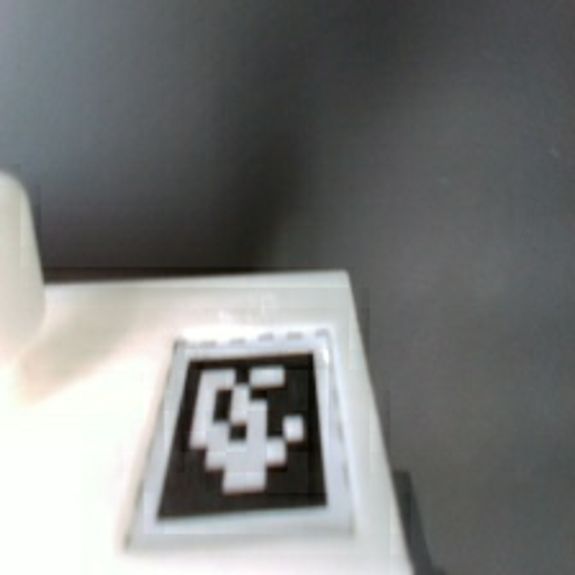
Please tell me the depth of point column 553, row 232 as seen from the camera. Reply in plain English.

The estimated depth of point column 553, row 232 from the camera is 0.12 metres.

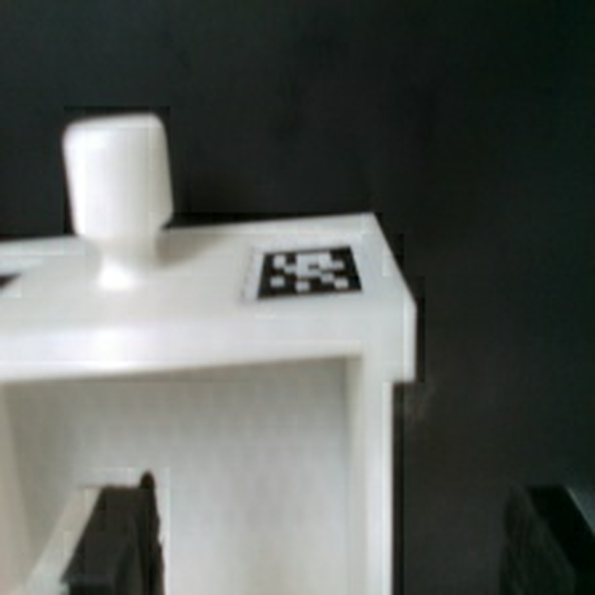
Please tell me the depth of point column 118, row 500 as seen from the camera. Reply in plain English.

The estimated depth of point column 118, row 500 from the camera is 0.08 metres.

